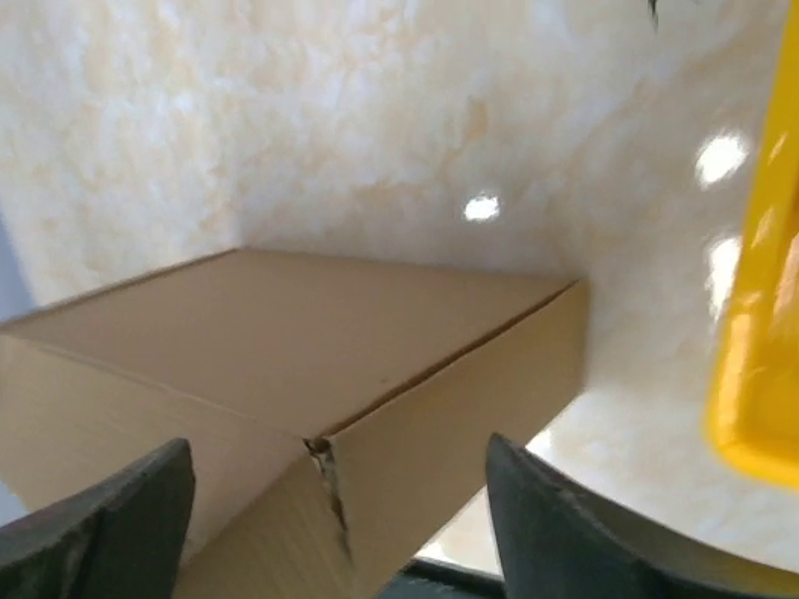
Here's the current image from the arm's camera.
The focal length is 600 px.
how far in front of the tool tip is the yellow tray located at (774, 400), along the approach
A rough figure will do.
2 inches.
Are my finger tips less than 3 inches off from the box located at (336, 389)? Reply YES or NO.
YES.
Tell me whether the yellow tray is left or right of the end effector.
Right.
